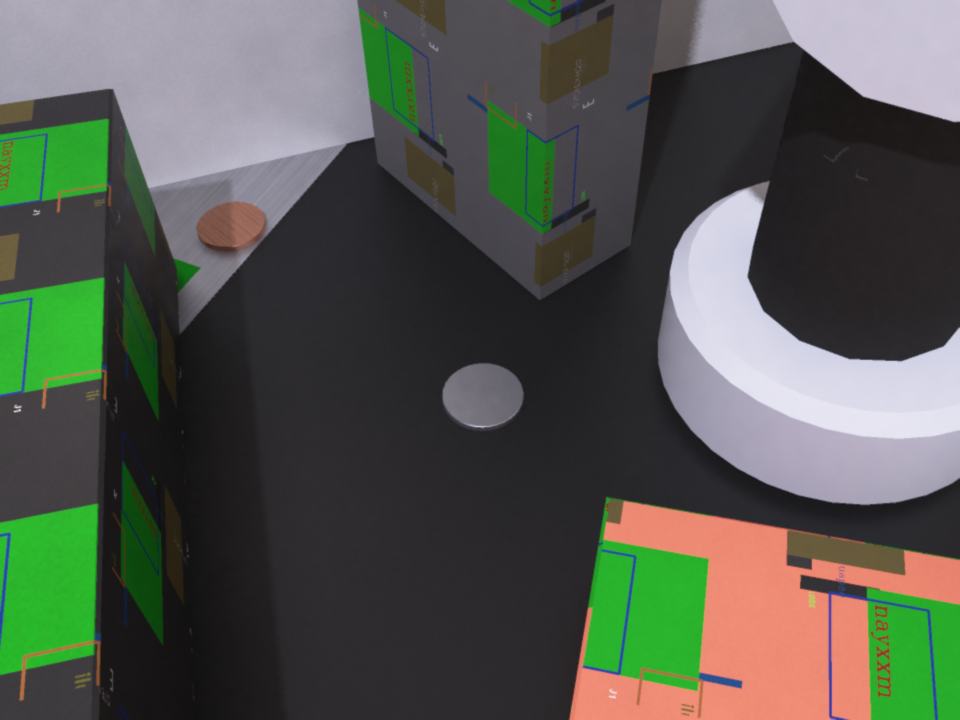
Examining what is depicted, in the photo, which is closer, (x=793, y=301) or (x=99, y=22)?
(x=793, y=301)

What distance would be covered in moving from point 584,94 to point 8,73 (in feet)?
0.545

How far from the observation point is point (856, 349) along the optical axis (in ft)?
0.735

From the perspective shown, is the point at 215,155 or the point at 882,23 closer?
the point at 882,23

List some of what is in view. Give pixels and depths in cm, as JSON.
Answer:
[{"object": "coin", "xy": [231, 226], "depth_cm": 30.9}]

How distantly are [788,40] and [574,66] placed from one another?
0.569 feet

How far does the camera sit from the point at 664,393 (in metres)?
0.266

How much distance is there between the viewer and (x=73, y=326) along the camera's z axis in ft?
0.646

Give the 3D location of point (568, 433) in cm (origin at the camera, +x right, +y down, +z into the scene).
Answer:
(2.3, 1.9, 25.8)

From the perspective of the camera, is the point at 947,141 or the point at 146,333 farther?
the point at 146,333

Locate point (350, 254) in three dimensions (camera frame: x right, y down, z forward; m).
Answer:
(-0.040, -0.032, 0.304)

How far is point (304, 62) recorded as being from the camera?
31.1cm

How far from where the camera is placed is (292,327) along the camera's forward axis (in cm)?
28.5

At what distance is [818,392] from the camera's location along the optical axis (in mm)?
221

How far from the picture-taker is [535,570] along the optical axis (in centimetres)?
23.3

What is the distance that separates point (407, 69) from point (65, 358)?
0.137m

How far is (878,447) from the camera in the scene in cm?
22.0

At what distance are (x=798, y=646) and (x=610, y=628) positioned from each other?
3.5 centimetres
